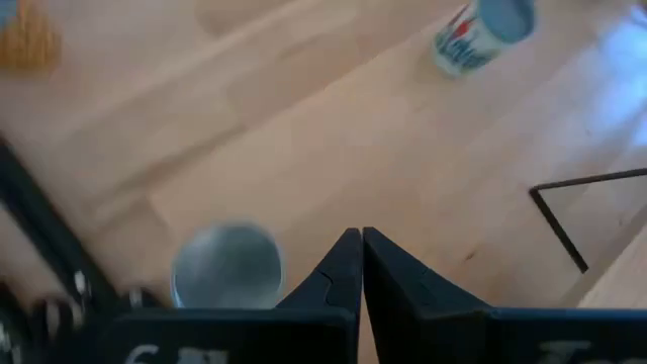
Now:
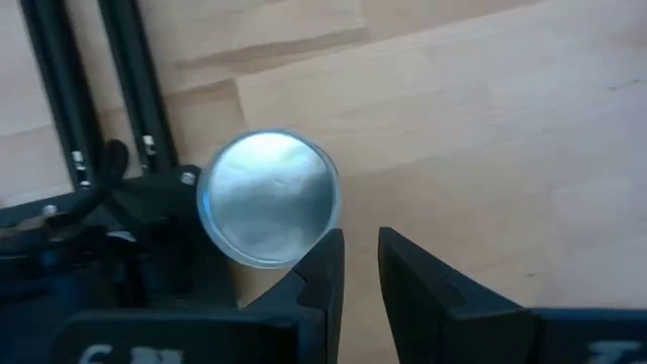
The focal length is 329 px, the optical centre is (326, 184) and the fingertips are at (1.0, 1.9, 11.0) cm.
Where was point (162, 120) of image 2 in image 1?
[87, 259]
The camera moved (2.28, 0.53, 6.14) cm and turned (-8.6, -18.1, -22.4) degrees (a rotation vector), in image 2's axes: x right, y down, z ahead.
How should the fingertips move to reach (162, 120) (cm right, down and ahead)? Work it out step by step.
Match in image 1: (87, 259)
Lens distortion: small
Without the rotation = (87, 259) rotated by (8.6, 18.1, 22.4) degrees = (219, 139)
Disparity in x = 219 - 162 = 57 px
Pixels from centre = 219 - 326 = -107 px
Depth = (focal length * move right - pixels from centre * move ahead) / disparity = (329 * 2.28 - (-107) * 6.14) / 57 = (750.12 - (-656.98)) / 57 = 1407.1 / 57 = 24.7 cm
Right of the camera = (x - centre x) * depth / focal length = (162 - 326) * 24.7 / 329 = -12.3 cm
Down from the camera = (y - centre y) * depth / focal length = (120 - 184) * 24.7 / 329 = -4.8 cm
Offset = (right, down, depth) - fingertips = (-12.3, -4.8, 24.7) - (1.0, 1.9, 11.0) = (-13.3, -6.7, 13.7) cm
Between the fingers? no
